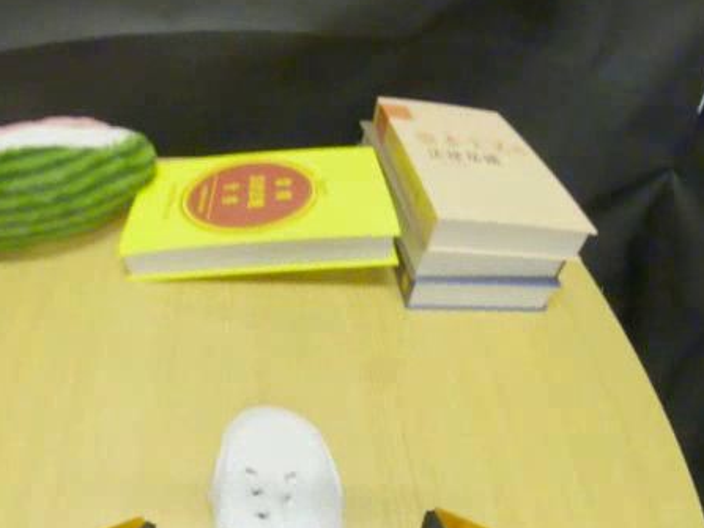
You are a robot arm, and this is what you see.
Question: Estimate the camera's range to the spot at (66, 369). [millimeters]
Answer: 384 mm

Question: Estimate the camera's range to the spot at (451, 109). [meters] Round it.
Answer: 0.67 m

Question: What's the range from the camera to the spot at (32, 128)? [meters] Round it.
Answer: 0.45 m

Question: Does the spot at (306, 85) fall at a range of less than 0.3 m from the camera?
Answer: nope

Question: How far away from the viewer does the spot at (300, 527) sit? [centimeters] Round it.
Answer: 26 cm

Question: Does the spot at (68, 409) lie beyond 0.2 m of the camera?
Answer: yep

